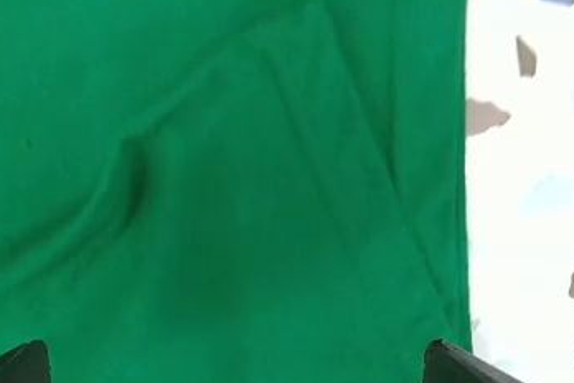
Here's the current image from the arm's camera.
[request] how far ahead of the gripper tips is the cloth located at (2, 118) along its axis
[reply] 75 mm.
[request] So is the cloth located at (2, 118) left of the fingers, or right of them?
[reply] For the cloth located at (2, 118), it's left.
